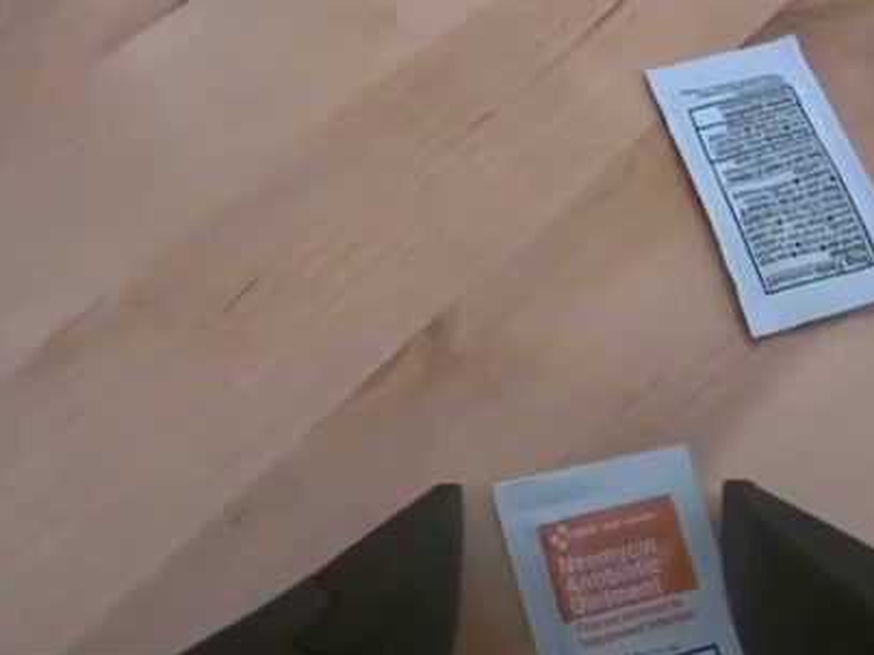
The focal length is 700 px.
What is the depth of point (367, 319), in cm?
12.0
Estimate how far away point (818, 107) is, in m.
0.13
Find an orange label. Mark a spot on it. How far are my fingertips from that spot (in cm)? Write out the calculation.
Where the fingertips would meet: pixel (597, 513), depth ≈ 10.9 cm
Orange label: pixel (617, 558), depth ≈ 10.9 cm
Ahead = object depth − fingertip depth = 10.9 − 10.9 = 0.0 cm
Right of the fingertips ≈ 0.3 cm
Down from the fingertips ≈ 0.7 cm
Total distance = √(ahead² + right² + down²) = √(0.0² + 0.3² + 0.7²) = 0.8 cm
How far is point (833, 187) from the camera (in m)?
0.13
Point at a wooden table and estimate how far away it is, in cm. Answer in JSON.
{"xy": [168, 283], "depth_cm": 12.2}
